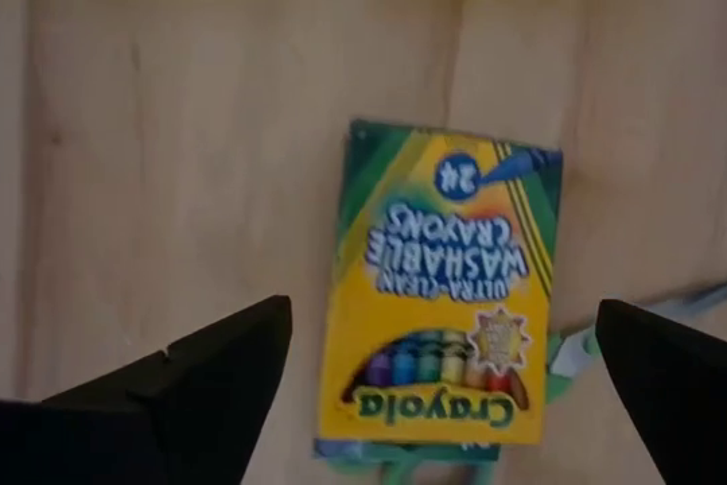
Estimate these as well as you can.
Query: Could you estimate how far the green-handled scissors is from the camera?
a. 29 cm b. 14 cm c. 20 cm
Result: c. 20 cm
Query: What would you say the width of the yellow-green crayon box is?
a. 3 cm b. 11 cm c. 5 cm d. 8 cm
Result: d. 8 cm
